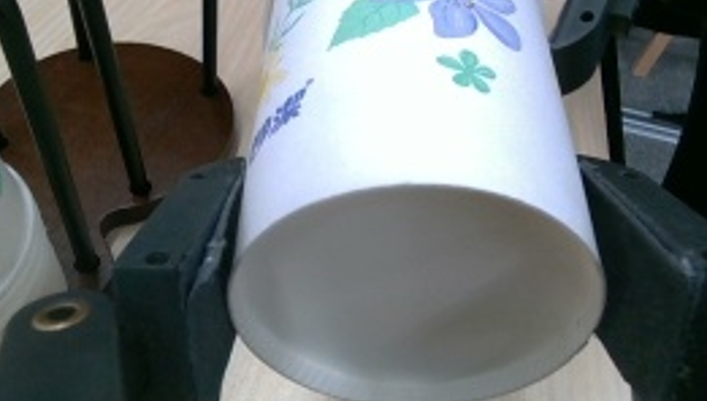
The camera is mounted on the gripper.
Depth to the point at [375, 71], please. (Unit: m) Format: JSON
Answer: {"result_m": 0.07}
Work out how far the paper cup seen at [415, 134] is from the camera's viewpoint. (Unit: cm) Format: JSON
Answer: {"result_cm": 7}
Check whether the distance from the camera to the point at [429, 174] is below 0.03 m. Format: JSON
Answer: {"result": false}
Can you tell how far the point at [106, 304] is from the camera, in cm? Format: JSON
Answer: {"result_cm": 6}
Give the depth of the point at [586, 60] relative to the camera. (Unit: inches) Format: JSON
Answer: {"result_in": 5}
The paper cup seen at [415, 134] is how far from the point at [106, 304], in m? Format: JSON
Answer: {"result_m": 0.04}
